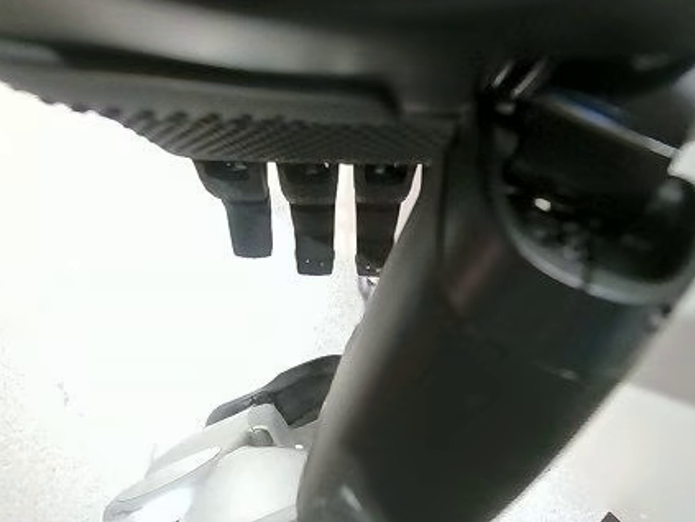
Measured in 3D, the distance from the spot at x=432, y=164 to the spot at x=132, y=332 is 631 millimeters.
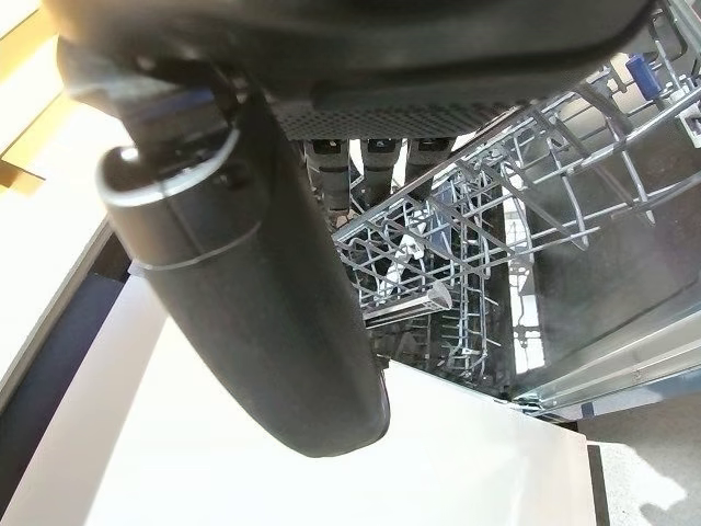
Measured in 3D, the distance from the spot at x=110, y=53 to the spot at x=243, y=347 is 49 millimeters.
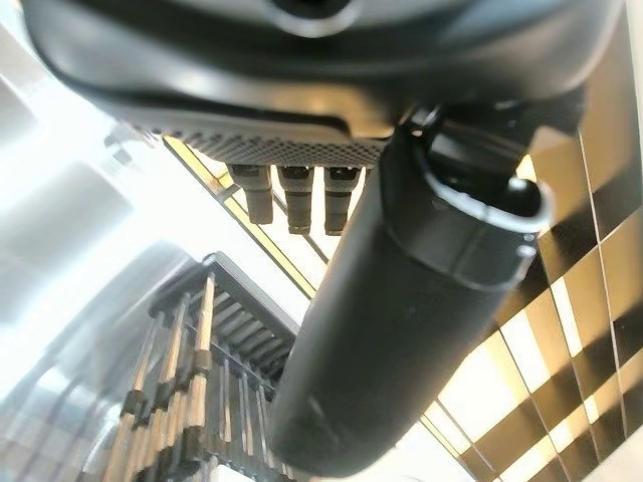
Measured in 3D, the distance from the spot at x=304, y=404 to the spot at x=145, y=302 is 327 millimeters.
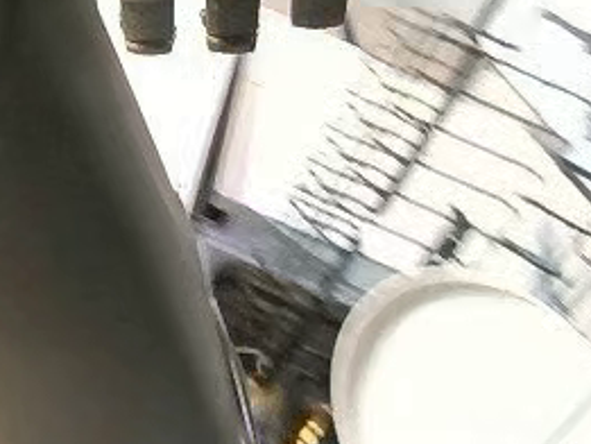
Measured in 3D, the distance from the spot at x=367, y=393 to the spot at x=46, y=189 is 497 millimeters.
